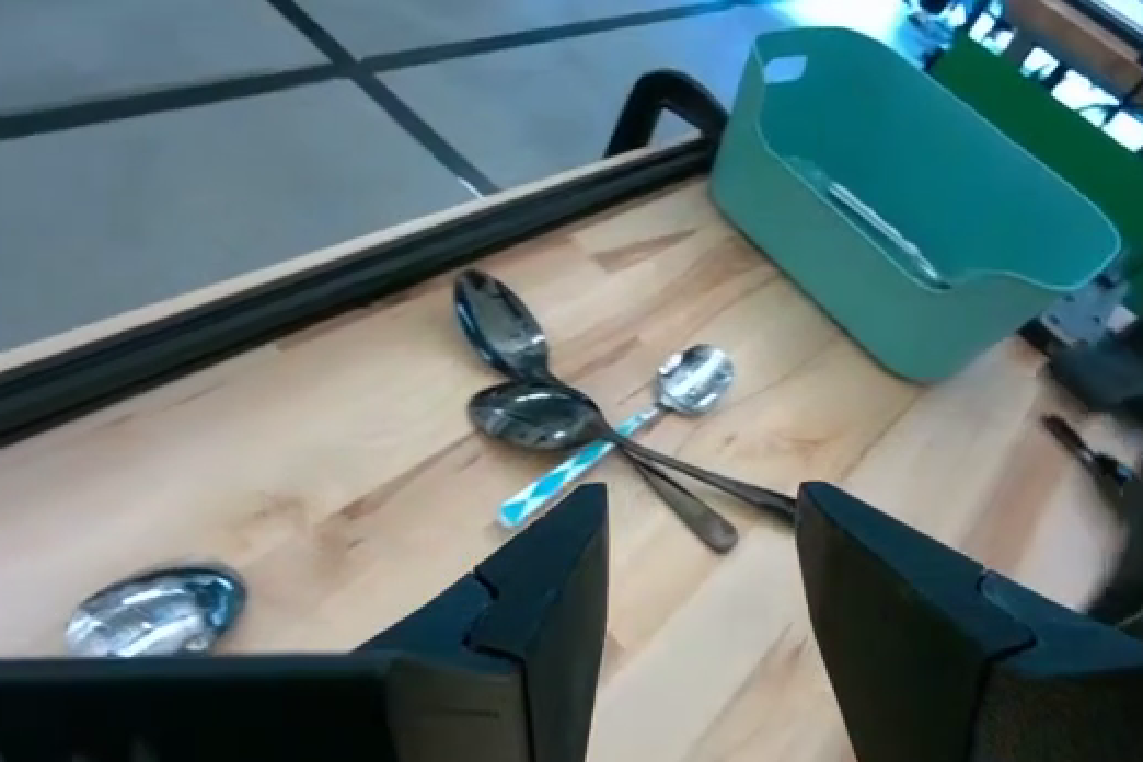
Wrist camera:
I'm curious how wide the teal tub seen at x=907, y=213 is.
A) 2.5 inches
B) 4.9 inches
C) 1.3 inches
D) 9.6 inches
D
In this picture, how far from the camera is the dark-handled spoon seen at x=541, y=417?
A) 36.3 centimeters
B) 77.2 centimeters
A
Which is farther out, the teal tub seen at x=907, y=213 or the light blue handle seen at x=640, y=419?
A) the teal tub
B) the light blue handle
A
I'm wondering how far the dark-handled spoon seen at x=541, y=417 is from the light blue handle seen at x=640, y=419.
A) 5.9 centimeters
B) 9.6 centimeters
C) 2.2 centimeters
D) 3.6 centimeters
A
